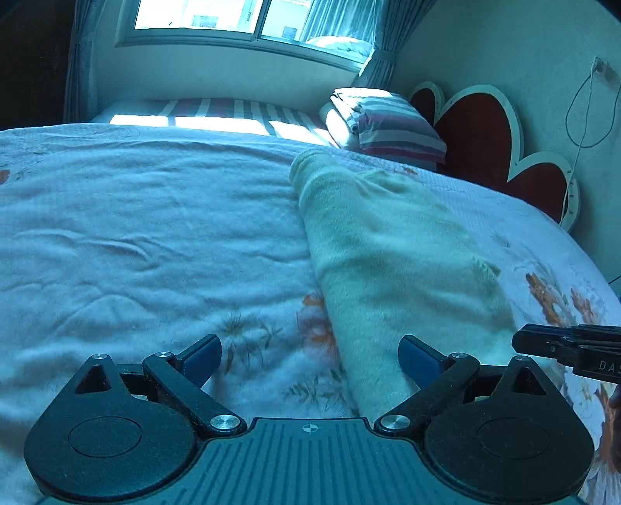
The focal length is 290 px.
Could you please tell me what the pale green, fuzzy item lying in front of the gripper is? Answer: It looks like a folded towel or a similar piece of soft cloth.
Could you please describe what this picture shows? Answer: A dark gripper is held over a bed with a light floral cover and a pale green folded cloth on it, in a room with a sunlit window, blue curtains, striped bedding and a red headboard with a pale curved border.
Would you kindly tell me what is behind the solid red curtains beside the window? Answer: The curtains beside the window are actually blue rather than red, and I can't see what is behind them.
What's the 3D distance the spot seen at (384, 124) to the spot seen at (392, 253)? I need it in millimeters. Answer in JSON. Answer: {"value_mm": 1218}
